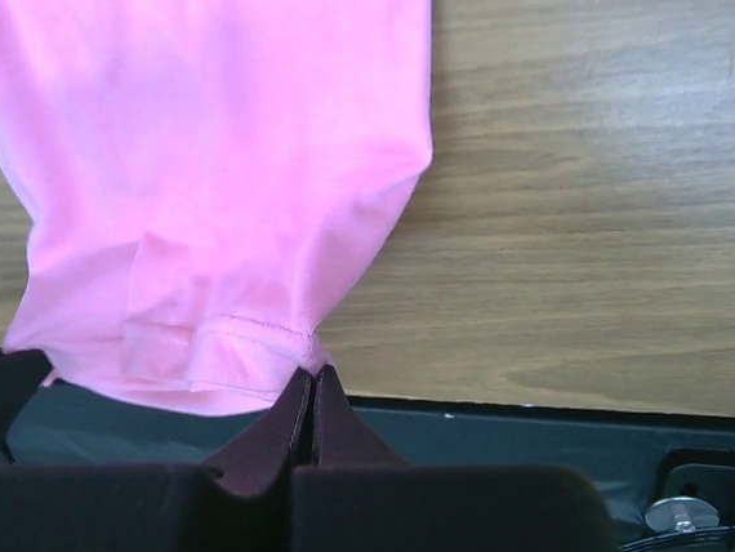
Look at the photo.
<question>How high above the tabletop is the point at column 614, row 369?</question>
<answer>Approximately 0.0 cm</answer>
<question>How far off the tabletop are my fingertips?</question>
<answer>Approximately 7.3 cm</answer>
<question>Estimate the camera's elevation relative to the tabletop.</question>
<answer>Approximately 17.9 cm</answer>
